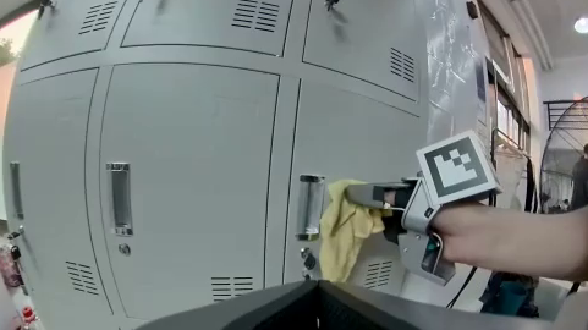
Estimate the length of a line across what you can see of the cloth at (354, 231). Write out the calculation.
Real size ≈ 9.1 cm
Endpoints: (320, 230), (380, 233)
Apparent size = √((380 - 320)² + (233 - 230)²) = 60 px
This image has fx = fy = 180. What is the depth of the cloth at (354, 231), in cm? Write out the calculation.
Depth = focal length · real size / apparent size = 180 · 9.1 / 60 = 27.3 cm
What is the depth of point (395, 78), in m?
0.32
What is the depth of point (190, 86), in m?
0.21
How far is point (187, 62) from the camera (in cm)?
19.9
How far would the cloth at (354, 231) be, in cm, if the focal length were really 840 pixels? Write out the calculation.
Depth = focal length · real size / apparent size = 840 · 9.1 / 60 = 127.4 cm
